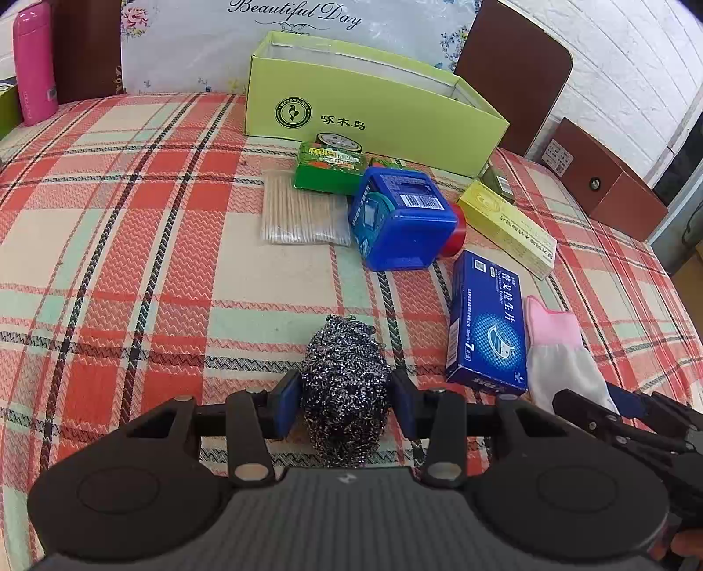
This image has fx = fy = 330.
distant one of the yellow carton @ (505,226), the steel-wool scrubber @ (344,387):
the yellow carton
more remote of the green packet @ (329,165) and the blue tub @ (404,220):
the green packet
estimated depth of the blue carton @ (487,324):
20.4 cm
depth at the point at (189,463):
5.9 cm
